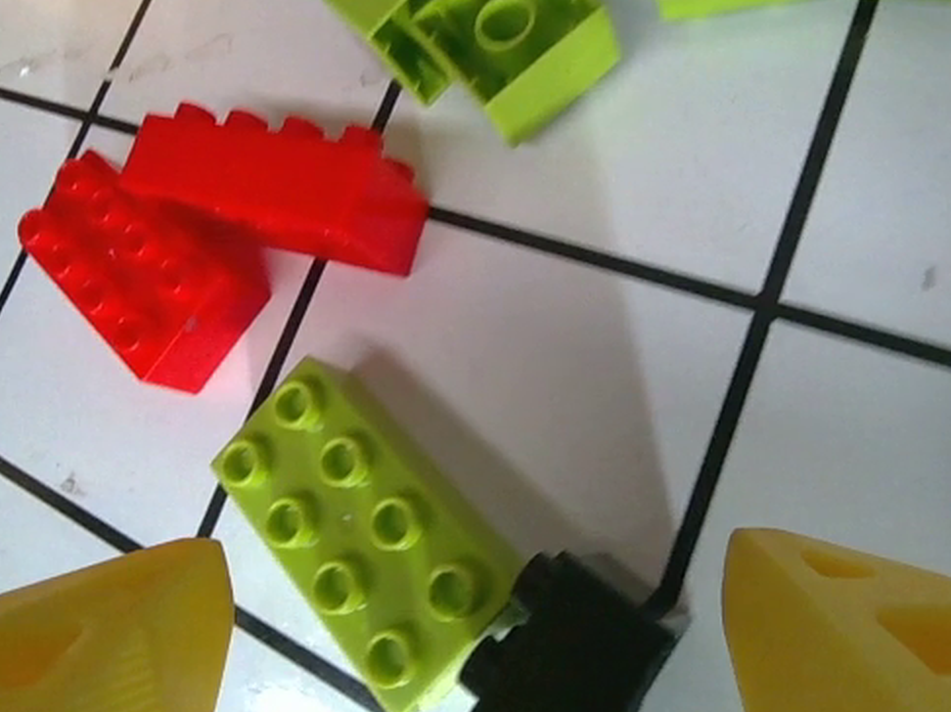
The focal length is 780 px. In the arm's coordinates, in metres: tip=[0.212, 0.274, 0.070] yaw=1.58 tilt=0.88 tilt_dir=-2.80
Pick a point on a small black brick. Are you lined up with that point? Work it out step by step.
Small black brick: at (566, 660)
Going straight down, the gripper lands at: (543, 575)
Error right in the image ≈ 0.004 m
Error up in the image ≈ -0.012 m
Image right, in the arm's axes = (cos(yaw), sin(yaw)) = (cos(1.58), sin(1.58)) = (-0.009, 1.000)
Image up, in the arm's axes = (-sin(yaw), cos(yaw)) = (-1.000, -0.009)
Move = error right * image right + error up * image up = 0.004 * (-0.009, 1.000) + (-0.012) * (-1.000, -0.009) = (0.012, 0.004) m
Target = tip + move = (0.212, 0.274) + (0.012, 0.004) = (0.224, 0.278) m
Length of the move = sqrt(0.012^2 + 0.004^2) = 0.013 m
Lined up (within 0.02 m)? 0.013 < 0.02, so yes
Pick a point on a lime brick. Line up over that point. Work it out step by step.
Lime brick: at (359, 558)
Going straight down, the gripper lands at: (543, 575)
Error right in the image ≈ -0.037 m
Error up in the image ≈ 0.003 m
Image right, in the arm's axes = (cos(yaw), sin(yaw)) = (cos(1.58), sin(1.58)) = (-0.009, 1.000)
Image up, in the arm's axes = (-sin(yaw), cos(yaw)) = (-1.000, -0.009)
Move = error right * image right + error up * image up = -0.037 * (-0.009, 1.000) + 0.003 * (-1.000, -0.009) = (-0.003, -0.037) m
Target = tip + move = (0.212, 0.274) + (-0.003, -0.037) = (0.209, 0.237) m
Length of the move = sqrt((-0.003)^2 + (-0.037)^2) = 0.037 m
Lined up before the move (within 0.02 m)? 0.037 >= 0.02, so no
